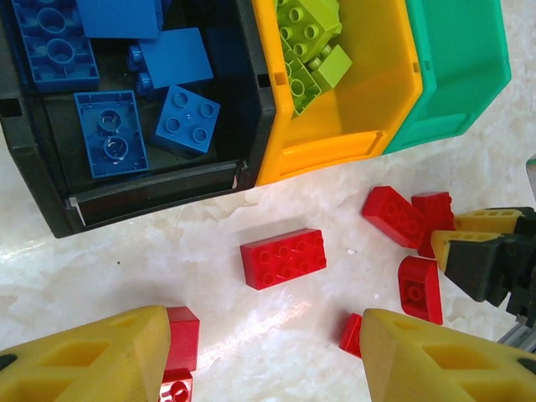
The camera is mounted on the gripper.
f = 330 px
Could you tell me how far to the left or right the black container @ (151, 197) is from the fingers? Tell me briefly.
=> Approximately 0.065 metres left.
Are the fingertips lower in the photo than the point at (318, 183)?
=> Yes.
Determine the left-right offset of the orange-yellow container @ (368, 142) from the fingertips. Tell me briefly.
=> About 0.081 metres right, I think.
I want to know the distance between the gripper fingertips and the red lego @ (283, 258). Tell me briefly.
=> roughly 0.154 metres
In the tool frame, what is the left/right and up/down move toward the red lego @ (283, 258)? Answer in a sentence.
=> Move the gripper 0.014 metres right and 0.073 metres down.
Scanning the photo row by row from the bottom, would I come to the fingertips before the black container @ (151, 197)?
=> Yes.
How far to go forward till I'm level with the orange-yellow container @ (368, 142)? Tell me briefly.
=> Still 0.185 metres.
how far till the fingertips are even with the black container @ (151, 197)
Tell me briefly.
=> Approximately 0.102 metres.
